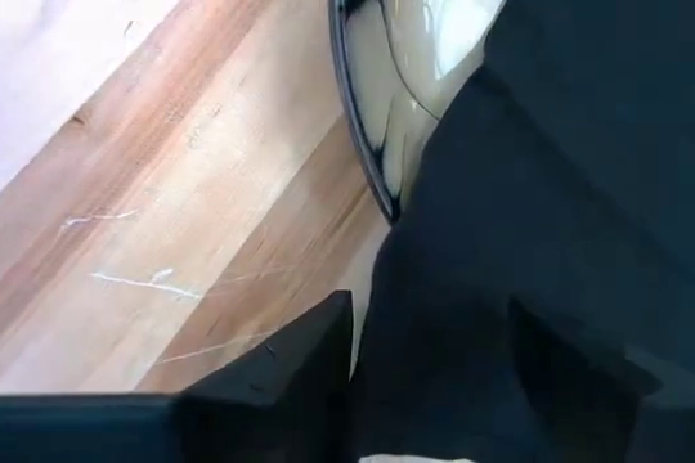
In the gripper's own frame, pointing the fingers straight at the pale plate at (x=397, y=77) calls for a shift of 1 cm to the left and 6 cm up.
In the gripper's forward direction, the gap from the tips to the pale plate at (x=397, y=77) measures 2 cm.
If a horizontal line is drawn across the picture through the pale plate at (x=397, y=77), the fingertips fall below it.
